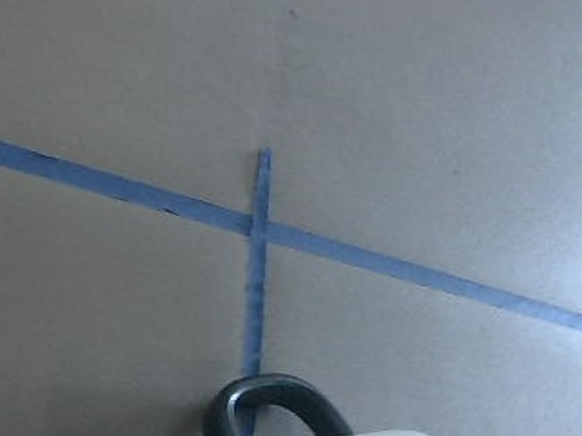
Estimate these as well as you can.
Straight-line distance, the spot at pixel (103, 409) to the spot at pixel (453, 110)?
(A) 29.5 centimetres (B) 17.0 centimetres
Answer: A
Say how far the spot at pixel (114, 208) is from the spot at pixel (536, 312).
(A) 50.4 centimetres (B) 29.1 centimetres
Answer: B
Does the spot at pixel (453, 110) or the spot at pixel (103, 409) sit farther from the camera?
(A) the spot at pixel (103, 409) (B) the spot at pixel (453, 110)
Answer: B
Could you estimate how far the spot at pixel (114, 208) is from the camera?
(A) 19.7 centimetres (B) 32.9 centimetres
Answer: B
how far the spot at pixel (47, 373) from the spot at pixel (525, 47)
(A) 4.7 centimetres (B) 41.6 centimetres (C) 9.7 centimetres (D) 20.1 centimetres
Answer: B
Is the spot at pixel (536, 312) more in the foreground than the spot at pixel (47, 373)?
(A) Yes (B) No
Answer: B
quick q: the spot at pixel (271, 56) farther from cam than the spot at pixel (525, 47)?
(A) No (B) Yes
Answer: A
